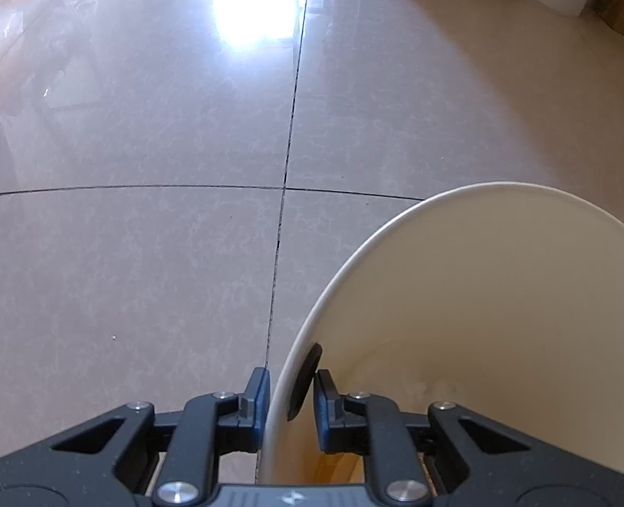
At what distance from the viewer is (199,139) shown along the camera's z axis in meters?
0.490

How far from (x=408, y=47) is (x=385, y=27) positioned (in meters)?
0.067

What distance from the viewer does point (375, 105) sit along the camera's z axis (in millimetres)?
511

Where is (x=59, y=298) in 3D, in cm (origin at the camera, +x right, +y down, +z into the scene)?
(-30.8, 5.0, 40.5)

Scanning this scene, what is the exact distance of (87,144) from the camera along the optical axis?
1.652ft

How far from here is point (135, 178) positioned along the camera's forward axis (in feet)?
1.539

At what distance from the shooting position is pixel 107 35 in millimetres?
633

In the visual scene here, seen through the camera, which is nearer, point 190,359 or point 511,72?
point 190,359

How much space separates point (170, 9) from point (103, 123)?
1.096 ft

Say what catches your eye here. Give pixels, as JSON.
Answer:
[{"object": "cream bin", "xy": [531, 300]}]

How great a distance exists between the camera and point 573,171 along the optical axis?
1.511 feet

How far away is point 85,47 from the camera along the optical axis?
0.624 meters

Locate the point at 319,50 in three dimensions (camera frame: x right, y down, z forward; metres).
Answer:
(0.015, -0.322, 0.564)

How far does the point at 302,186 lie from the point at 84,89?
45.2 centimetres

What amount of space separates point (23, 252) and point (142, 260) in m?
0.204

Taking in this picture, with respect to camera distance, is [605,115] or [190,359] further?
[605,115]

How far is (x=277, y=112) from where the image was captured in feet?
1.661
